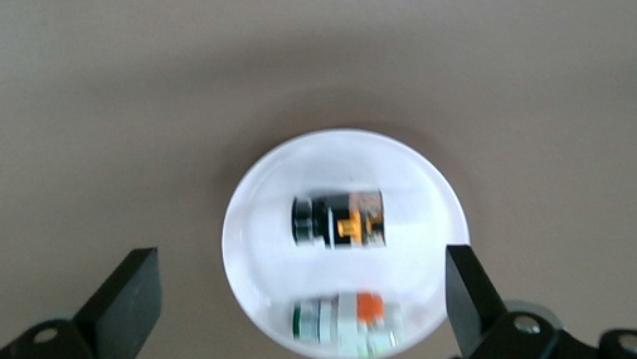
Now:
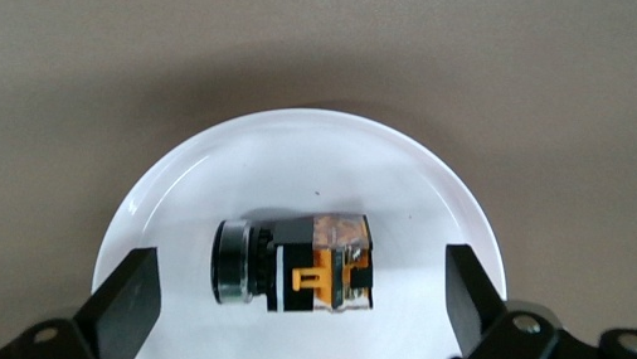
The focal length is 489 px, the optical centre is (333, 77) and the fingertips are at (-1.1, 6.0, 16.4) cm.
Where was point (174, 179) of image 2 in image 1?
[265, 173]
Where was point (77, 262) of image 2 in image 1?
[206, 225]
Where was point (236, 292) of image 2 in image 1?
[306, 238]
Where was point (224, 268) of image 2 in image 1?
[299, 225]
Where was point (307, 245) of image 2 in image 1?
[346, 210]
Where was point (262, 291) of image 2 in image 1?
[321, 235]
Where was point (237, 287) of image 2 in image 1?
[306, 235]
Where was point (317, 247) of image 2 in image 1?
[352, 211]
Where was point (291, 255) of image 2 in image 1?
[337, 216]
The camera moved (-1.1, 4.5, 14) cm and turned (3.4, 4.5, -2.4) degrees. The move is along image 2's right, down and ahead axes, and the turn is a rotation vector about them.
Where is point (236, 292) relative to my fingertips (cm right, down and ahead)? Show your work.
Match in image 1: (306, 238)
Lens distortion: small, but the shift is too small to rely on once the turn is undone
Estimated depth ≈ 20.1 cm
Right of the camera = (x − centre x) × depth / focal length = (236 − 333) × 20.1 / 489 = -4.0 cm
Down from the camera = (y − centre y) × depth / focal length = (292 − 77) × 20.1 / 489 = 8.8 cm
From the fingertips = (right, down, depth) − fingertips = (-4.0, 8.8, 20.1) − (-1.1, 6.0, 16.4) = (-2.9, 2.8, 3.7) cm
Between the fingers? no
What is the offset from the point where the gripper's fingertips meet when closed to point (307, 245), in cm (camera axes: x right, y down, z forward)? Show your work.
Match in image 1: (346, 210)
Lens distortion: small
Without the rotation = (346, 210) rotated by (-3.4, -4.5, 2.4) degrees = (301, 242)
Shift in x = 301 − 307 = -6 px, too small to triangulate
Estimated depth ≈ 20.3 cm
Right of the camera = (x − centre x) × depth / focal length = (307 − 333) × 20.3 / 489 = -1.1 cm
Down from the camera = (y − centre y) × depth / focal length = (245 − 77) × 20.3 / 489 = 7.0 cm
From the fingertips = (right, down, depth) − fingertips = (-1.1, 7.0, 20.3) − (-1.1, 6.0, 16.4) = (0.0, 1.0, 3.9) cm
Between the fingers? no
